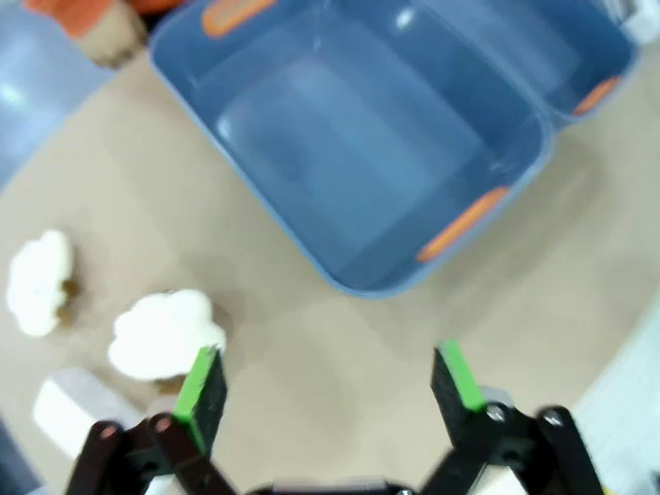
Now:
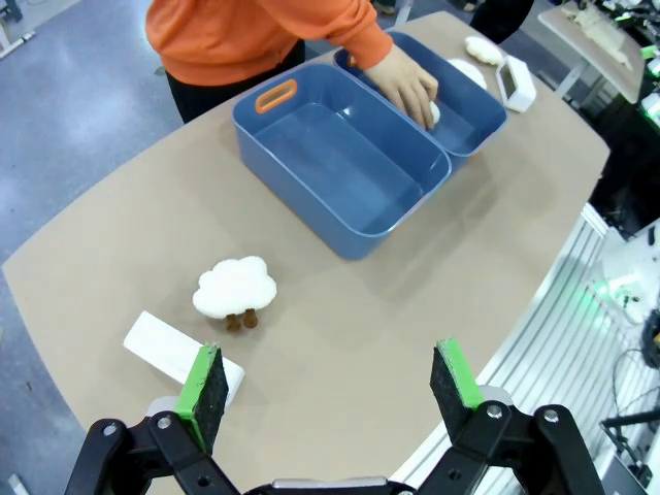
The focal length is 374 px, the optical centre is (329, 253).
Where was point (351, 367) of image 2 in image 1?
[337, 452]
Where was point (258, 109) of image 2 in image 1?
[210, 28]
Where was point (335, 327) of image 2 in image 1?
[320, 395]
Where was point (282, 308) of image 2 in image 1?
[239, 362]
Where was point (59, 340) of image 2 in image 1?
[0, 367]
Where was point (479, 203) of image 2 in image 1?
[579, 188]
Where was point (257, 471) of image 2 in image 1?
out of view
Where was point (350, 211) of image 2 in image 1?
[363, 199]
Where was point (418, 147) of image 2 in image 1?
[490, 93]
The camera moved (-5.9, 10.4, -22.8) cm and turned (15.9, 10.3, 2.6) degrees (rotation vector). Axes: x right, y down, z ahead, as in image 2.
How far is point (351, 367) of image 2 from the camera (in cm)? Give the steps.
Match in image 1: (337, 452)
Lens distortion: too large to triangulate
Depth ≈ 46.3 cm
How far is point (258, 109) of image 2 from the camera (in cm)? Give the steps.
Match in image 1: (210, 28)
Lens distortion: too large to triangulate
Depth ≈ 53.1 cm
